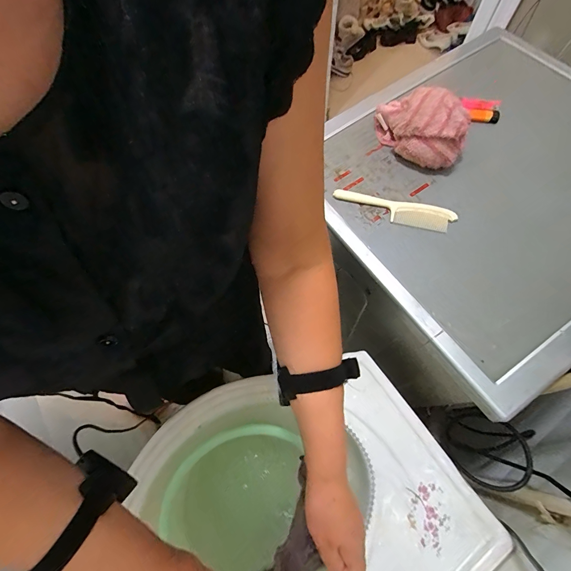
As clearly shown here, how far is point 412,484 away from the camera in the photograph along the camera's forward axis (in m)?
0.479

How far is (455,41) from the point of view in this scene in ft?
5.919

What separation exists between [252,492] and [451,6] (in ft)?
8.462

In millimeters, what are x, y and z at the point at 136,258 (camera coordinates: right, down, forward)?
(-90, -17, 191)

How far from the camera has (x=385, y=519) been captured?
46.5 cm

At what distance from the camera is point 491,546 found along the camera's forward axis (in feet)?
1.437

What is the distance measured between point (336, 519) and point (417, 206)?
447mm

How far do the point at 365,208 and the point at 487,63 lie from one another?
0.566 m

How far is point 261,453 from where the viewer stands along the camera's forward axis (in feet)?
1.775

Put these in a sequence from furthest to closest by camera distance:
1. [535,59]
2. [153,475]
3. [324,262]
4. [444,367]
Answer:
[535,59] → [153,475] → [444,367] → [324,262]

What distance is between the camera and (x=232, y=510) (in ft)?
1.653

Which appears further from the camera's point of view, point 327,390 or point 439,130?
point 439,130

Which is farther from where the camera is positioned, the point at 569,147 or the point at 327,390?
the point at 569,147

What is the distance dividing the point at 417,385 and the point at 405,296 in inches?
7.72

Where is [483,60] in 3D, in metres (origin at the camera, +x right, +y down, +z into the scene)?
(0.474, -0.537, 0.753)

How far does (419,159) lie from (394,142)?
58mm

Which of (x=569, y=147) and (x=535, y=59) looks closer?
(x=535, y=59)

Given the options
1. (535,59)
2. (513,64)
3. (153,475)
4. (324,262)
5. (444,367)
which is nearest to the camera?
(324,262)

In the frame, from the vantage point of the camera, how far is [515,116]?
73.4 cm

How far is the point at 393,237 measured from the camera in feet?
1.662

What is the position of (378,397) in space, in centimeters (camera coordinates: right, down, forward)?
(15.5, 18.8, 52.6)

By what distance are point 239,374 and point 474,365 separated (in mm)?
353

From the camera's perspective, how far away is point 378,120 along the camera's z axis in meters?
0.568
